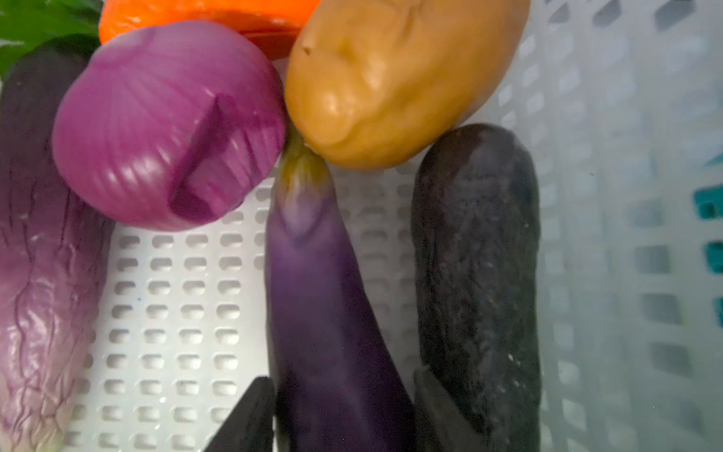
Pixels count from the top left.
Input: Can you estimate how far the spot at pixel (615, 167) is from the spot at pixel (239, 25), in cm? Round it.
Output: 13cm
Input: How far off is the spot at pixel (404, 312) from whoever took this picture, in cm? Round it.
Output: 13cm
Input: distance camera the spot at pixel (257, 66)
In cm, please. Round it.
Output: 9cm
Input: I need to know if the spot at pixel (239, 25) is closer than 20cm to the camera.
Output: yes
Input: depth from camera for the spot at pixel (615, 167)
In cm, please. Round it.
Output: 9cm
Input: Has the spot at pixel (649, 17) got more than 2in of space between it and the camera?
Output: yes
